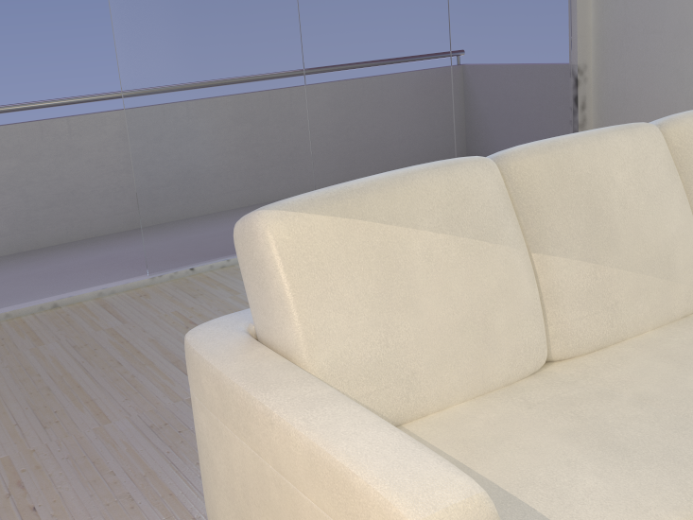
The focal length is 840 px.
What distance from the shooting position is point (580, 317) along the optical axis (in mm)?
1964

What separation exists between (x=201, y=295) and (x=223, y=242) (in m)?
0.50

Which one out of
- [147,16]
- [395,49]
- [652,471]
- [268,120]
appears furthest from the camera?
[395,49]

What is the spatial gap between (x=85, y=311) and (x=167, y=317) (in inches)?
17.5

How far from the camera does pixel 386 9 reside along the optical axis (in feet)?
15.1

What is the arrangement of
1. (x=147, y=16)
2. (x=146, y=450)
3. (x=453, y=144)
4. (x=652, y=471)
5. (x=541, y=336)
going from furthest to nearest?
(x=453, y=144), (x=147, y=16), (x=146, y=450), (x=541, y=336), (x=652, y=471)

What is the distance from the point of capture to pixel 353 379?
64.6 inches

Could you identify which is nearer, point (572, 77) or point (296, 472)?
point (296, 472)

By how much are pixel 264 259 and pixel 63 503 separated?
3.50 feet

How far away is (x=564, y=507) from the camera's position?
1.39m

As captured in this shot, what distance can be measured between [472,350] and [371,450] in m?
0.60

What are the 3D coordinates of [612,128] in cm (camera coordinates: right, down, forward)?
(67, -33, 214)

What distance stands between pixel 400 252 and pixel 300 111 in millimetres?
2830

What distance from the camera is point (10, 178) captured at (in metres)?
4.73

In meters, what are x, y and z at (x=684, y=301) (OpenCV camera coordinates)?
(0.85, 0.10, 2.14)

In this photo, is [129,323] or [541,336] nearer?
[541,336]

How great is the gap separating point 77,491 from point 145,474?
0.60ft

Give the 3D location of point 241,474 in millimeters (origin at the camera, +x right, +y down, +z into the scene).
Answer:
(-196, 398, 1568)

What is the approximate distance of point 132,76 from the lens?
390cm

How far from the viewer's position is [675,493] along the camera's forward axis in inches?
55.9

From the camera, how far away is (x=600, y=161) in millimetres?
2056

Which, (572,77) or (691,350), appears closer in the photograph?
(691,350)

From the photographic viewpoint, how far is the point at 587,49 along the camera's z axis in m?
5.44
